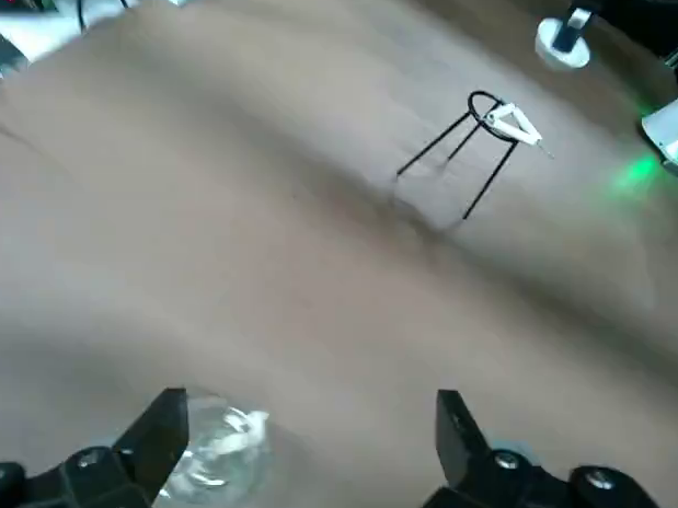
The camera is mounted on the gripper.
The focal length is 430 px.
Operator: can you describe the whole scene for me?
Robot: two black gripper jaws with screws reach in from the bottom, and a transparent object sits beside the left one. a thin black tripod stand with a white piece on its ring is on the brownish surface toward the upper right. there's some black and white equipment and a green glow at the right edge.
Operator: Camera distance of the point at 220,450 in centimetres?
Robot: 32.0
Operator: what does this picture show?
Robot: it's a view from a robot gripper over a brownish-grey surface, with a clear shiny object near the left jaw and a small black three-legged stand farther away.
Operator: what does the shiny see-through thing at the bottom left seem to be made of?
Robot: glass or clear plastic
